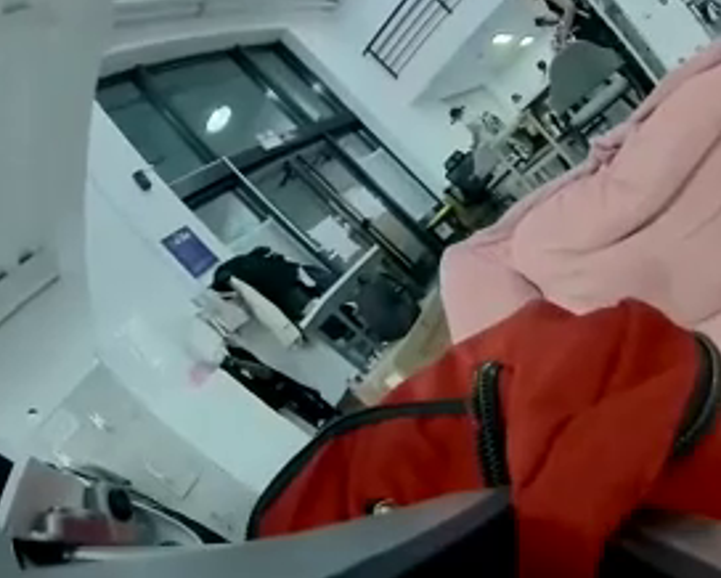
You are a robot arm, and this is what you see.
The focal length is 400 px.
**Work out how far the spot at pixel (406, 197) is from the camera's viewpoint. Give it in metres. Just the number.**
5.527

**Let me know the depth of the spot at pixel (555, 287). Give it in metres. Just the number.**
0.445

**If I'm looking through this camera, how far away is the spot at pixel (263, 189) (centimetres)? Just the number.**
465.2

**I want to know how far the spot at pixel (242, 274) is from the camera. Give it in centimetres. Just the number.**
334.3

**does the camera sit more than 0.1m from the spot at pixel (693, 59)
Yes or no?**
yes

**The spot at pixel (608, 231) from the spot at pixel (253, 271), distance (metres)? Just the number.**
3.223

